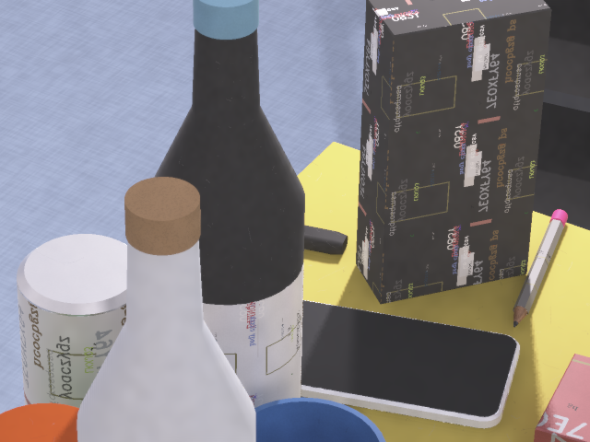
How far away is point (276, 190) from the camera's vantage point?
3.655ft

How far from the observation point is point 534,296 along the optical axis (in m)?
1.374

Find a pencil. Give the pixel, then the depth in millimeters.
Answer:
[539,265], 1393 millimeters

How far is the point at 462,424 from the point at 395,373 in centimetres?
5.0

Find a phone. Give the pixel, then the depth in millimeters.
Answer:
(406, 365), 1318 millimeters

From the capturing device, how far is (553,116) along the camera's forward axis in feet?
8.342

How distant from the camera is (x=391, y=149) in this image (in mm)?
1310

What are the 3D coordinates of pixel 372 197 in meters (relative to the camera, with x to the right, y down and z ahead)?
(0.044, -0.013, 1.350)

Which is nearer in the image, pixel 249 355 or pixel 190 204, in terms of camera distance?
pixel 190 204

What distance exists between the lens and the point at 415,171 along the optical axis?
1325 mm

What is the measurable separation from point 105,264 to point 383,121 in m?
0.196

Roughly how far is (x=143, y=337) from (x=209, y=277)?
159 mm

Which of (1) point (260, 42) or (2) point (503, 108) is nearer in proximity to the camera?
(2) point (503, 108)

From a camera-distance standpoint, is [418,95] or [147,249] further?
[418,95]

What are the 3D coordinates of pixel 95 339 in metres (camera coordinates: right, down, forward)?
(-0.099, 0.059, 1.184)

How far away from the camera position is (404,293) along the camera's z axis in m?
1.375

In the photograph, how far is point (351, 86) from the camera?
2889 millimetres

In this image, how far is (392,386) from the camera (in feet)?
4.276

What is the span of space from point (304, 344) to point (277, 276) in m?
0.204
